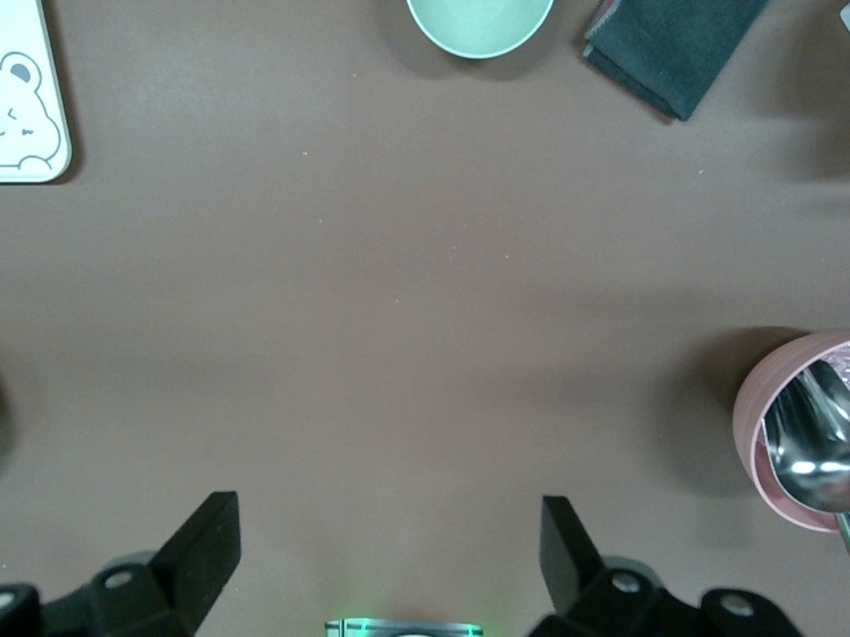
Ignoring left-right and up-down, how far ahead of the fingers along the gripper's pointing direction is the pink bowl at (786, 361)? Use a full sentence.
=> The approach depth from the fingertips to the pink bowl is about 28.7 cm.
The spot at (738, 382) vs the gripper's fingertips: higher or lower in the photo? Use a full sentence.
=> In the photo, the spot at (738, 382) appears higher than the gripper's fingertips.
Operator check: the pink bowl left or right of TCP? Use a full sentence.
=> Relative to the end effector, the pink bowl falls on the right.
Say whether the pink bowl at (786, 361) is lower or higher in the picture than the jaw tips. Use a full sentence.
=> The pink bowl at (786, 361) is higher in the picture.
